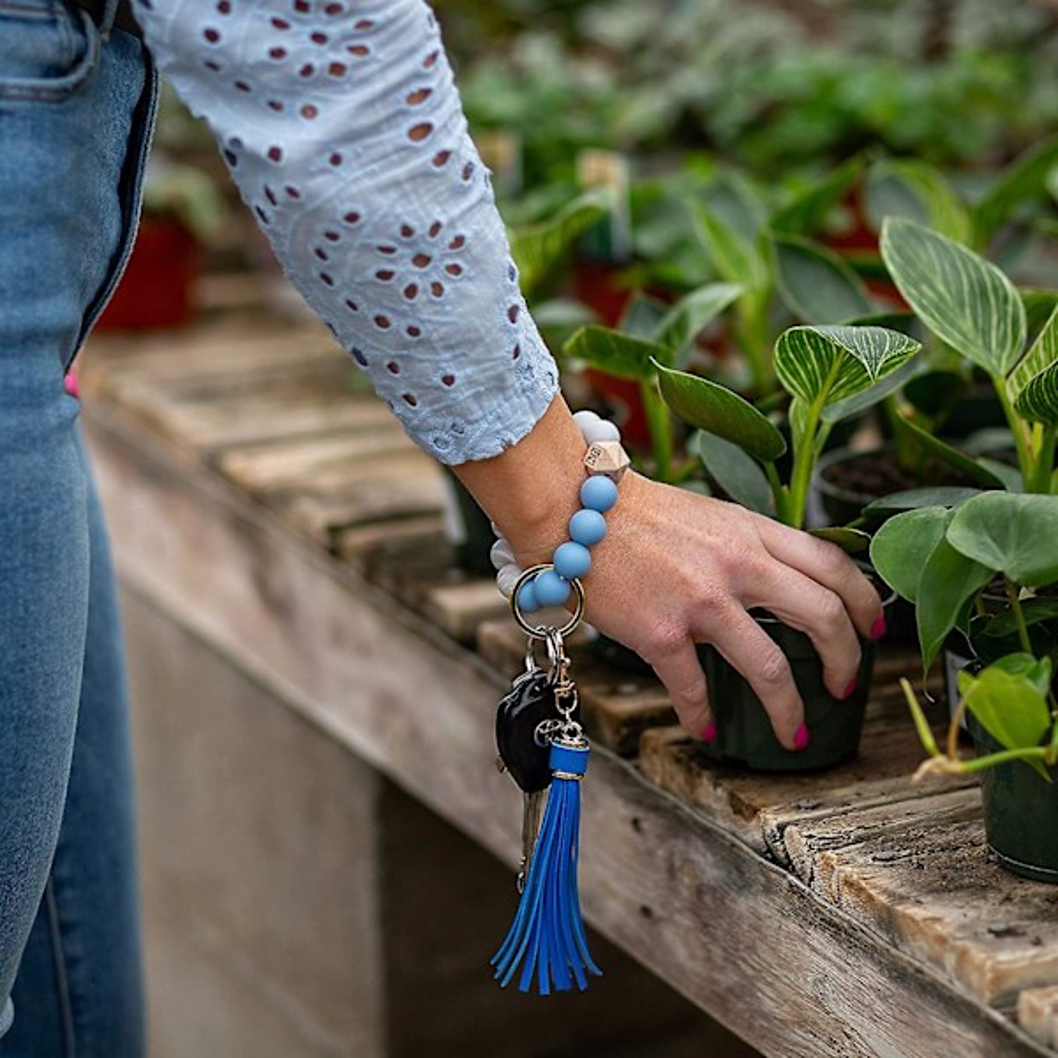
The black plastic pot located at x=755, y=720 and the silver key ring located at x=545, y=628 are 126 millimeters apart.
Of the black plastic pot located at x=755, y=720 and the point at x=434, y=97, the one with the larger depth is the black plastic pot located at x=755, y=720.
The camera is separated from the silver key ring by 1154 millimeters.
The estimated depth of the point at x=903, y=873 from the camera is 1145 millimeters.
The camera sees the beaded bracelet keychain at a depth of 1161 millimeters.
